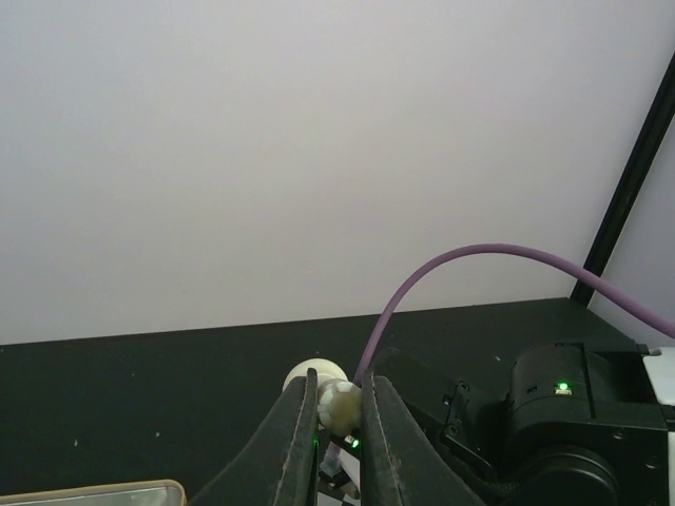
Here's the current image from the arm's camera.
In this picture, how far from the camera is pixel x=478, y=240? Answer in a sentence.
From the lens, pixel x=478, y=240 is about 78.2 centimeters away.
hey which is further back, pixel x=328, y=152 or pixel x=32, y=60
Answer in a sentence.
Of pixel x=328, y=152 and pixel x=32, y=60, the one with the larger depth is pixel x=328, y=152.
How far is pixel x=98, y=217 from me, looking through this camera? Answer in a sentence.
The picture puts pixel x=98, y=217 at a depth of 56.5 centimeters.
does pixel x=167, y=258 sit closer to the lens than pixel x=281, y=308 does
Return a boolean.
True
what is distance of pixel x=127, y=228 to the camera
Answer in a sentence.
As far as I can tell, pixel x=127, y=228 is 58.3 centimeters from the camera.
